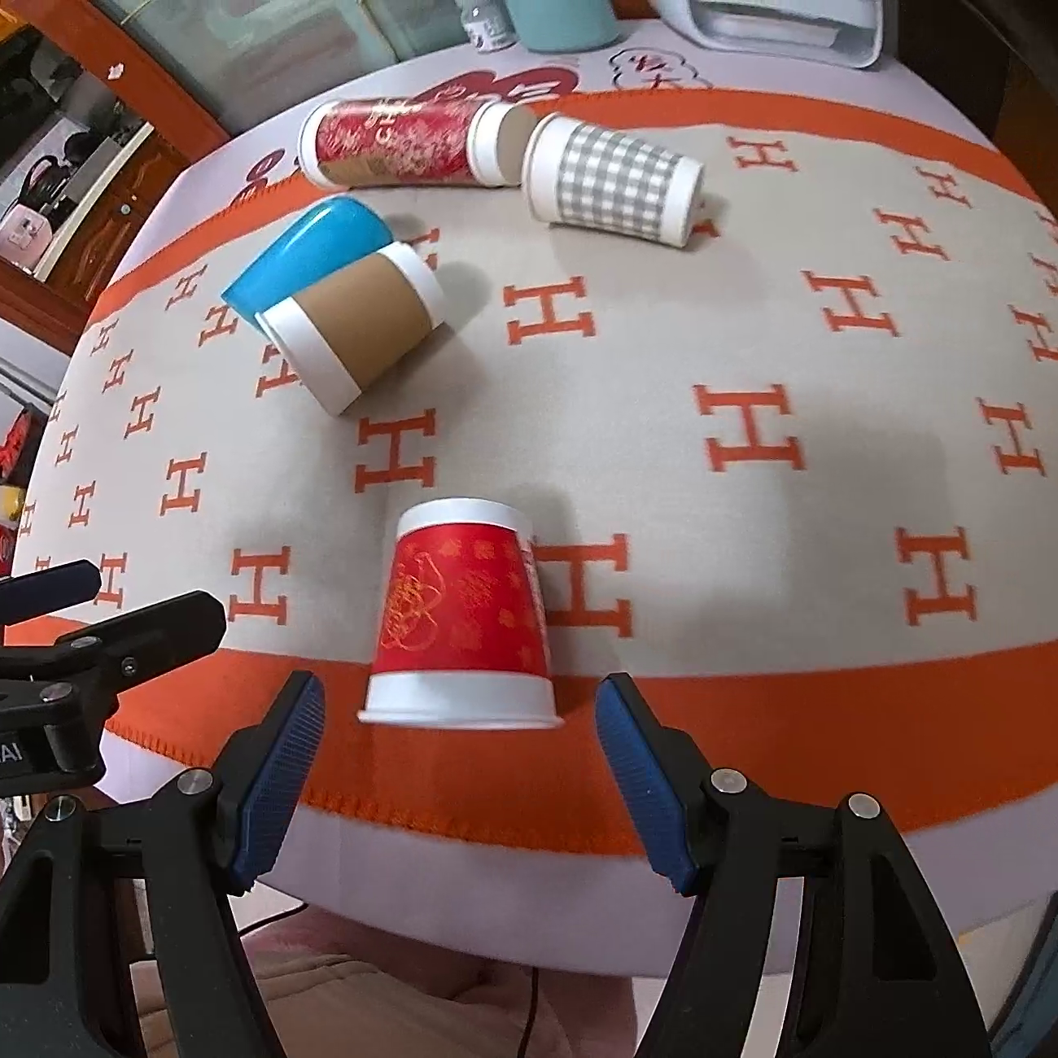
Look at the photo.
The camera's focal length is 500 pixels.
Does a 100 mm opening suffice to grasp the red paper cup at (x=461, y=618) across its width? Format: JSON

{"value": true}

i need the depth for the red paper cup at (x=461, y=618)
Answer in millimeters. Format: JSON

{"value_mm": 154}

